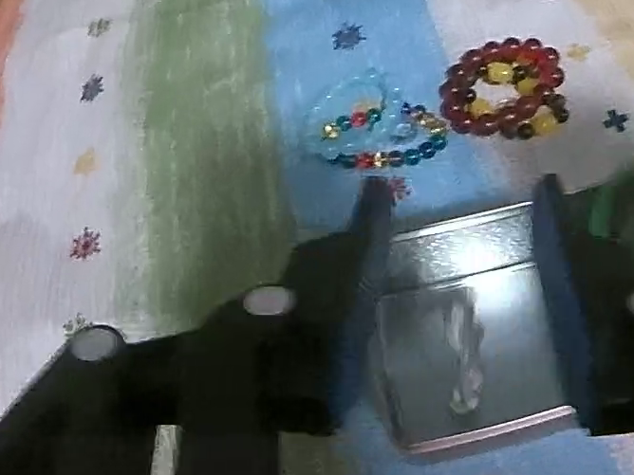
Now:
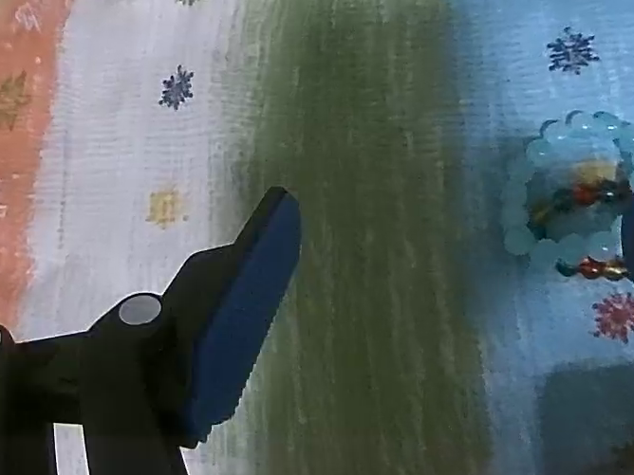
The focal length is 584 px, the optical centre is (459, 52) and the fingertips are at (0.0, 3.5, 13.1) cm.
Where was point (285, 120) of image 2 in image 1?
[163, 99]
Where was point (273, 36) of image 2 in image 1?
[154, 50]
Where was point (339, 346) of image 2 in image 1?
[204, 225]
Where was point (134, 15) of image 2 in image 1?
[57, 48]
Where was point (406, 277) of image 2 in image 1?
[245, 178]
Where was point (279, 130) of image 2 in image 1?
[160, 105]
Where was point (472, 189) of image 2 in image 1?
[286, 123]
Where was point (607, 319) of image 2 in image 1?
[379, 190]
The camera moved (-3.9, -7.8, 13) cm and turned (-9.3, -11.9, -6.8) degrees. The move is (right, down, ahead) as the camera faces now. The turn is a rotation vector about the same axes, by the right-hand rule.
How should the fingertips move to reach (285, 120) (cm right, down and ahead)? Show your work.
Same point in image 1: (163, 99)
Lens distortion: large, but it has little effect on this depth
With the camera's turn undone = (163, 99) rotated by (9.3, 11.9, 6.8) degrees = (304, -22)
Disparity in y = -22 - 120 = -142 px
Pixels from centre = -22 - 52 = -74 px
Depth = (focal length × move down - pixels from centre × move ahead) / disparity = (584 × (-7.8) - (-74) × 13) / (-142) = (-4555.2 - (-962)) / (-142) = -3593.2 / (-142) = 25.3 cm
Right of the camera ≈ -7.9 cm
Down from the camera ≈ 3.1 cm
From the fingertips = (right, down, depth) - fingertips = (-7.9, 3.1, 25.3) - (0.0, 3.5, 13.1) = (-7.9, -0.4, 12.2) cm
Would the fingertips close on that exact spot? no
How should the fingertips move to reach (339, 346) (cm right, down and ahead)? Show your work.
Same point in image 1: (204, 225)
Lens distortion: large, but it has little effect on this depth
With the camera's turn undone = (204, 225) rotated by (9.3, 11.9, 6.8) degrees = (332, 97)
Disparity in y = 97 - 346 = -249 px
Pixels from centre = 97 - 52 = 45 px
Depth = (focal length × move down - pixels from centre × move ahead) / disparity = (584 × (-7.8) - 45 × 13) / (-249) = (-4555.2 - 585) / (-249) = -5140.2 / (-249) = 20.6 cm
Right of the camera ≈ -4.8 cm
Down from the camera ≈ 11.6 cm
From the fingertips = (right, down, depth) - fingertips = (-4.8, 11.6, 20.6) - (0.0, 3.5, 13.1) = (-4.8, 8.1, 7.5) cm
Would the fingertips close on that exact spot? no
